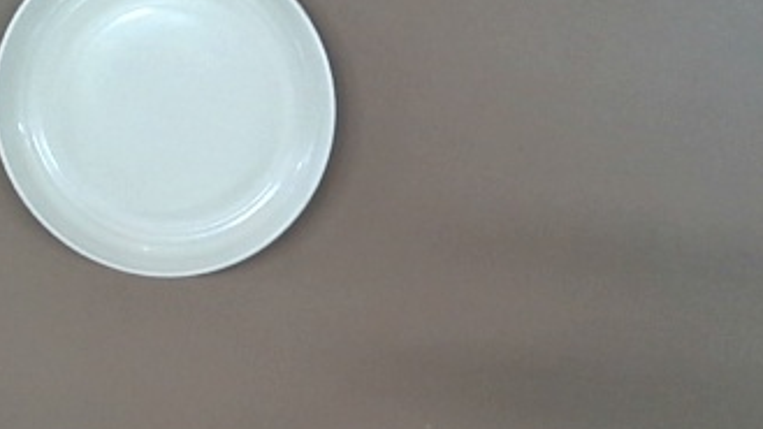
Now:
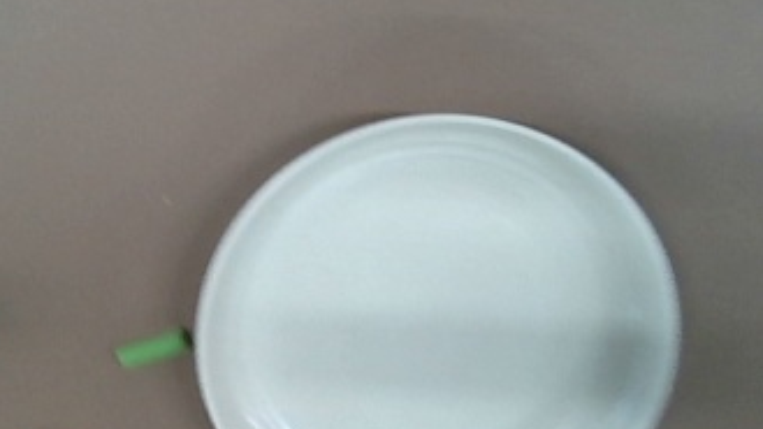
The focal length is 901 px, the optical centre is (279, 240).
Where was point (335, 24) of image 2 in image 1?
out of view
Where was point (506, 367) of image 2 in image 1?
[221, 135]
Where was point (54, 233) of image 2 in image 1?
out of view
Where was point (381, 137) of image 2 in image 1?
out of view
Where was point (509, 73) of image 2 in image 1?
out of view
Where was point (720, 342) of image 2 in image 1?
[375, 123]
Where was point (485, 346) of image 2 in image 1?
[206, 118]
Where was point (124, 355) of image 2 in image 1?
out of view
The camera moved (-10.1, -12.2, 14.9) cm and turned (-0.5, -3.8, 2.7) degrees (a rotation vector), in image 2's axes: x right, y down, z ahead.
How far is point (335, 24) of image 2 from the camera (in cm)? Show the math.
Match in image 1: out of view, so can't triangulate
Depth by eye ~ 36.3 cm
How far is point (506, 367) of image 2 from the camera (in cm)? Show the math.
Match in image 1: (221, 135)
Lens distortion: small
With the camera's turn undone = (221, 135) rotated by (0.5, 3.8, -2.7) degrees = (276, 129)
Parallax in y = 129 - 367 = -238 px
Pixels from centre = 129 - 240 = -111 px
Depth = (focal length * move down - pixels from centre * move ahead) / parallax = (901 * (-12.2) - (-111) * 14.9) / (-238) = (-10992.2 - (-1653.9)) / (-238) = -9338.3 / (-238) = 39.2 cm
